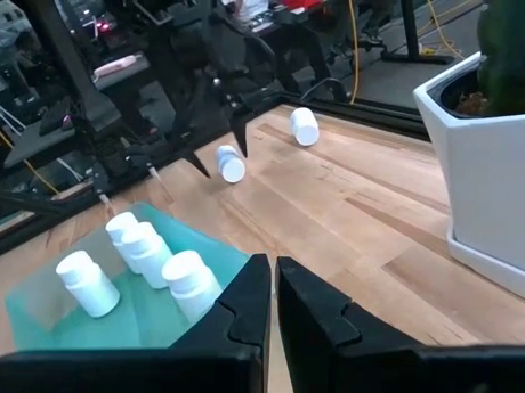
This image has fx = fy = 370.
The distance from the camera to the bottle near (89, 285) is 15.6 inches.
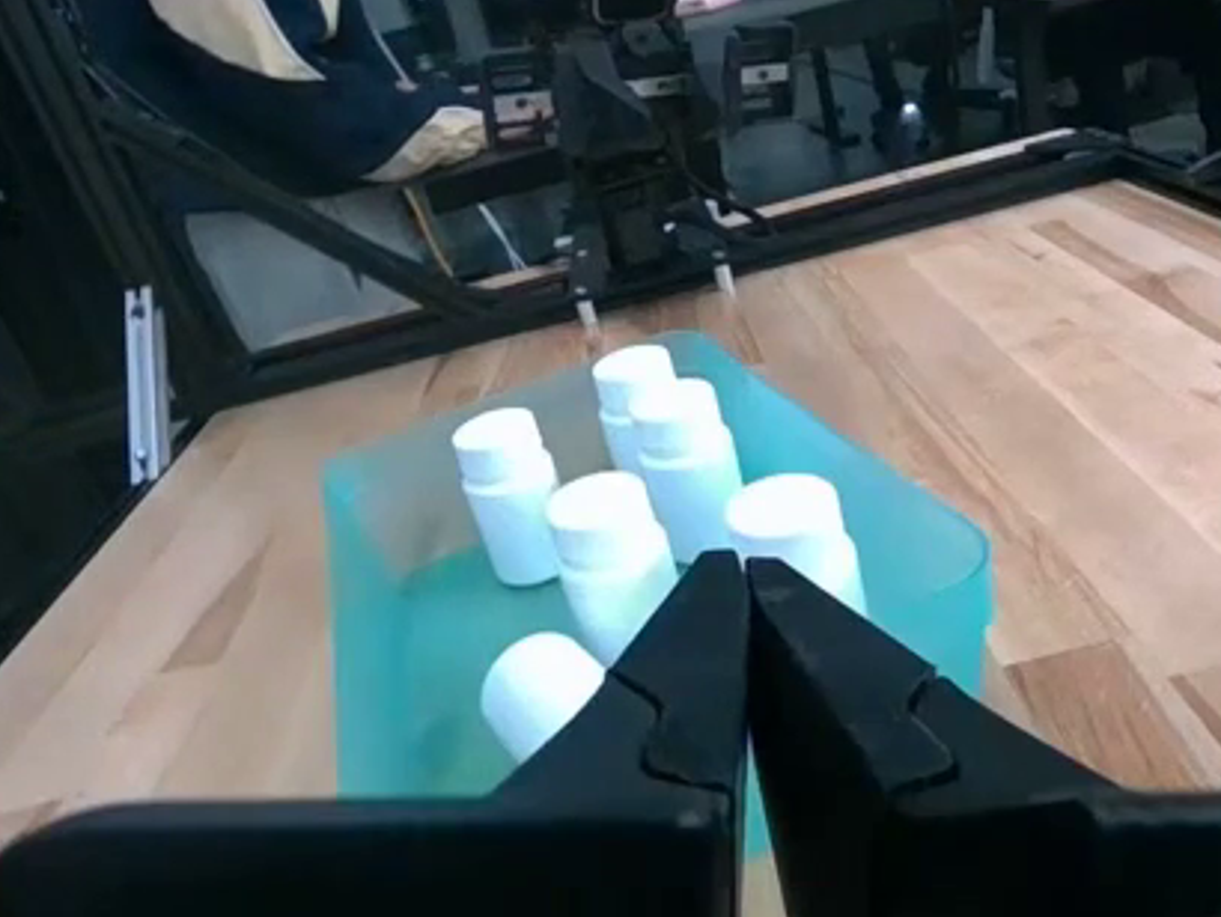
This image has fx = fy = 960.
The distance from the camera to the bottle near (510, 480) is 15.8 inches.
